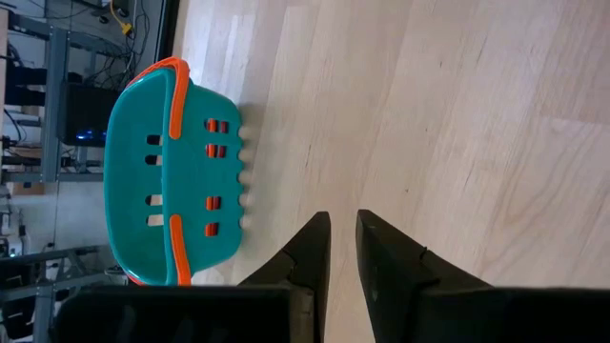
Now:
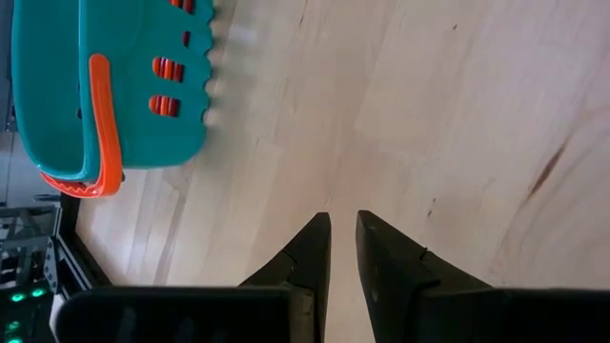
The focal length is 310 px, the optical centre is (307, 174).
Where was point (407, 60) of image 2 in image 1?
[378, 206]
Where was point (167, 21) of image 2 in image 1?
[212, 170]
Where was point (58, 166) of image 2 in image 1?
[139, 268]
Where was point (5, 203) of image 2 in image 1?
[53, 244]
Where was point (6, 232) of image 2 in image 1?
[55, 270]
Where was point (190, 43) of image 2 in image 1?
[227, 176]
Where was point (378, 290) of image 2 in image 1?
on the gripper
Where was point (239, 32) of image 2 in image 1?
[262, 162]
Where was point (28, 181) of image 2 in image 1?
[73, 223]
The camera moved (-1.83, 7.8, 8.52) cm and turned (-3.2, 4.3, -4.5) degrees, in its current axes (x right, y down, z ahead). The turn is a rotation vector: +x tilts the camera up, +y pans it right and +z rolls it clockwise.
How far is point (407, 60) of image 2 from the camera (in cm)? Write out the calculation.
In image 1: (378, 206)
Lens distortion: small
Corrected for the turn = (378, 206) rotated by (3.2, -4.3, 4.5) degrees = (352, 193)
Parallax in y = 193 - 60 = 133 px
Pixels from centre = 193 - 174 = 19 px
Depth = (focal length * move down - pixels from centre * move ahead) / parallax = (310 * 7.8 - 19 * 8.52) / 133 = (2418 - 161.88) / 133 = 2256.12 / 133 = 17.0 cm
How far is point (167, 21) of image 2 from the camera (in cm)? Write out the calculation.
In image 1: (212, 170)
Lens distortion: small
Corrected for the turn = (212, 170) rotated by (3.2, -4.3, 4.5) degrees = (187, 144)
Parallax in y = 144 - 21 = 123 px
Pixels from centre = 144 - 174 = -30 px
Depth = (focal length * move down - pixels from centre * move ahead) / parallax = (310 * 7.8 - (-30) * 8.52) / 123 = (2418 - (-255.6)) / 123 = 2673.6 / 123 = 21.7 cm
